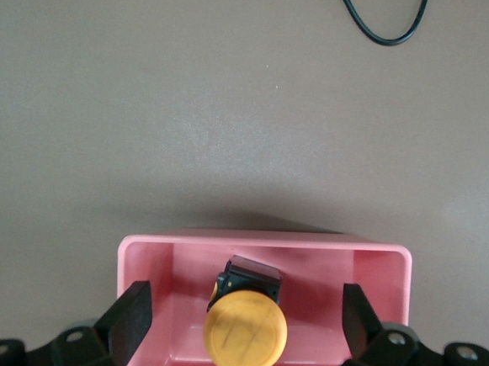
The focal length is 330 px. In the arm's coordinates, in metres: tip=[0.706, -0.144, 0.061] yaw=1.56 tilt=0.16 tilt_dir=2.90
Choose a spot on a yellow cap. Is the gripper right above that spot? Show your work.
Yellow cap: at (246, 332)
Going straight down, the gripper lands at: (250, 291)
Gap right in the picture ≈ -0.001 m
Gap up in the picture ≈ -0.013 m
Picture right, in the arm's axes = (cos(yaw), sin(yaw)) = (cos(1.56), sin(1.56)) = (0.011, 1.000)
Picture up, in the arm's axes = (-sin(yaw), cos(yaw)) = (-1.000, 0.011)
Move = gap right × picture right + gap up × picture up = -0.001 × (0.011, 1.000) + (-0.013) × (-1.000, 0.011) = (0.013, -0.001) m
New position = tip + move = (0.706, -0.144) + (0.013, -0.001) = (0.719, -0.145) m
Length of the move = √(0.013² + (-0.001)²) = 0.013 m
Lined up (within 0.02 m)? 0.013 < 0.02, so yes
